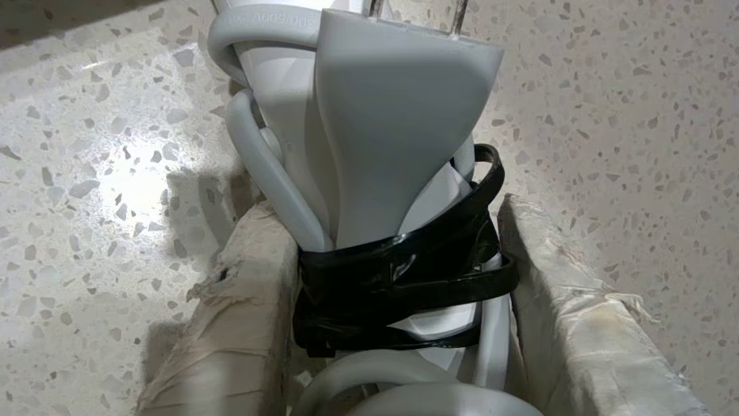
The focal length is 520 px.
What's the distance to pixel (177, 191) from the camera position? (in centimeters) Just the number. 14.2
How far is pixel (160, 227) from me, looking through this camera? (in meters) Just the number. 0.141
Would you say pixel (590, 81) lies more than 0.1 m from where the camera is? Yes.
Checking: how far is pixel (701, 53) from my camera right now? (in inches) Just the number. 7.5
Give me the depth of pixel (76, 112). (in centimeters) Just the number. 13.5
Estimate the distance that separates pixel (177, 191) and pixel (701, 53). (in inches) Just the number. 7.3
